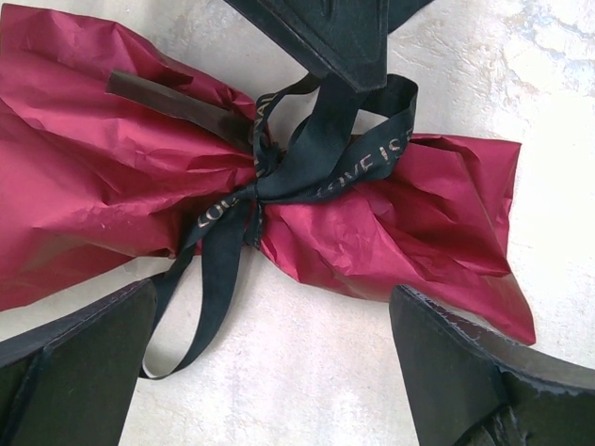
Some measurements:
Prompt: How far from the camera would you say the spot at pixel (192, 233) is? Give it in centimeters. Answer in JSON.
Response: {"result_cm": 22.7}

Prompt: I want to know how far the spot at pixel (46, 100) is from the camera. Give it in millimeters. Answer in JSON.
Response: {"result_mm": 212}

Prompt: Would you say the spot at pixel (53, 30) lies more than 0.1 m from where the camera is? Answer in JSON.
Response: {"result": true}

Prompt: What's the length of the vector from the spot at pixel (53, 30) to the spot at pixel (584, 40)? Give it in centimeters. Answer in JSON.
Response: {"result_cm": 32.4}

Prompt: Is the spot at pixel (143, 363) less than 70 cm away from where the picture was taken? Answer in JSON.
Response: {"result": true}

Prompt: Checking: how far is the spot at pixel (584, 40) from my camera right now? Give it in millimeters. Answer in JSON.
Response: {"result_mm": 257}

